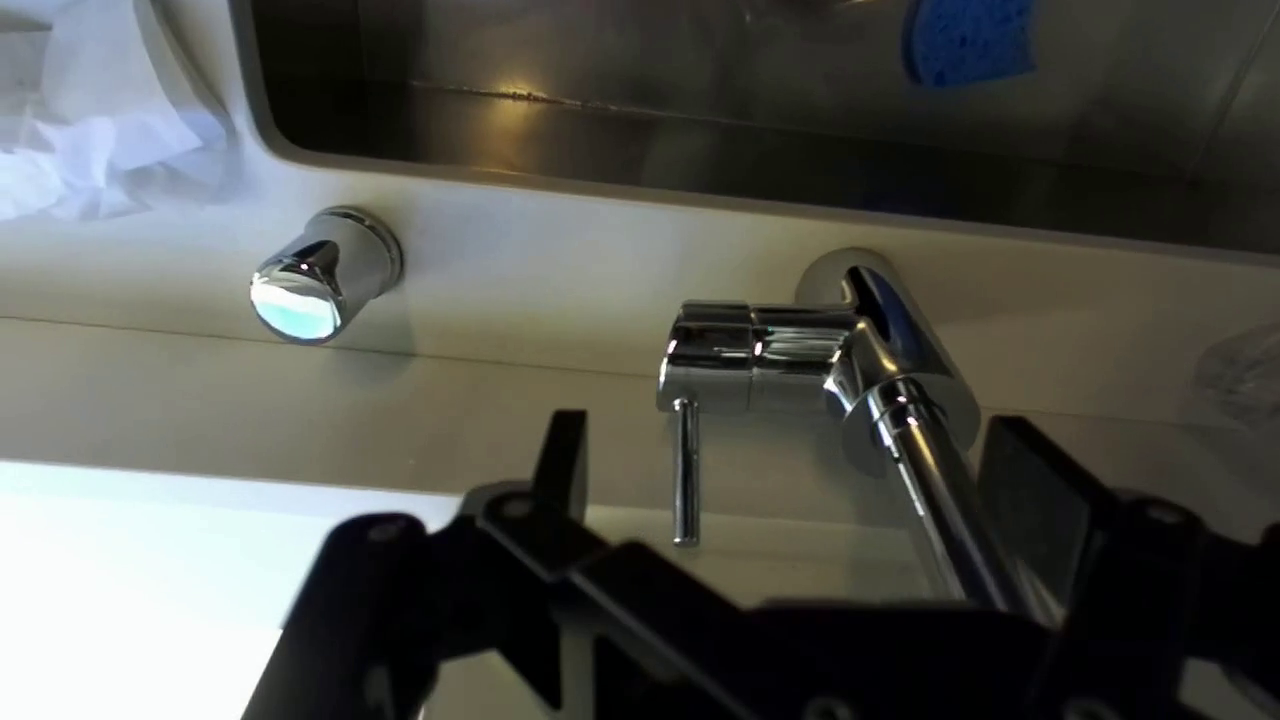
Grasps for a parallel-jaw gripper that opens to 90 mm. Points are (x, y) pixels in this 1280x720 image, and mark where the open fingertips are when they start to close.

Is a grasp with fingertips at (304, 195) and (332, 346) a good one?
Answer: Yes

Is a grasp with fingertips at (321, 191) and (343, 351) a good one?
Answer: Yes

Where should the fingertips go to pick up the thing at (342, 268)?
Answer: [[267, 223], [386, 316]]

